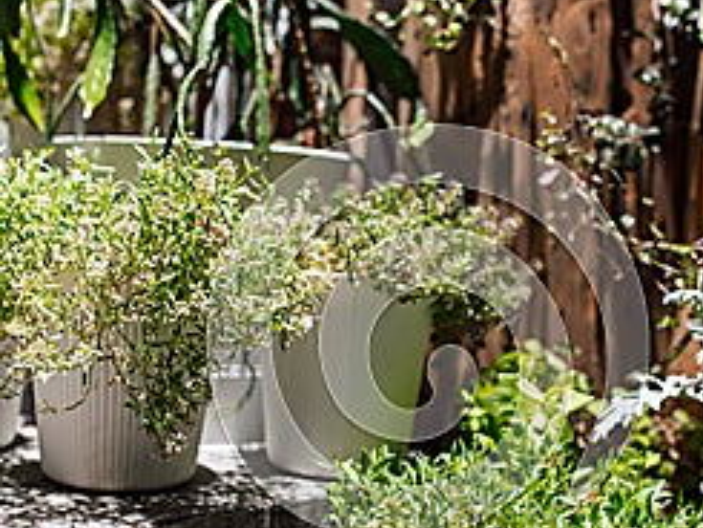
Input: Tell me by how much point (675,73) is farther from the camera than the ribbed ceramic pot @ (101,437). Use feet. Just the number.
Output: 1.1
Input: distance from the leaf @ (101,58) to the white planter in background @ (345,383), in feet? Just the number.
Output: 1.2
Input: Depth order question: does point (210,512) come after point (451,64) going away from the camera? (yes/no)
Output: No
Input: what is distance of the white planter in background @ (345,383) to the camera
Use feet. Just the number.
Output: 5.6
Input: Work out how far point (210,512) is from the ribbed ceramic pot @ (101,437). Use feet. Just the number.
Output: 0.3
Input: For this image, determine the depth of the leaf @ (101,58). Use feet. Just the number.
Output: 5.9
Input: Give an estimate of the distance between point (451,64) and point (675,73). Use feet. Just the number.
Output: 0.7
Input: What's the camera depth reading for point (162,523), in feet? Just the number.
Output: 5.1
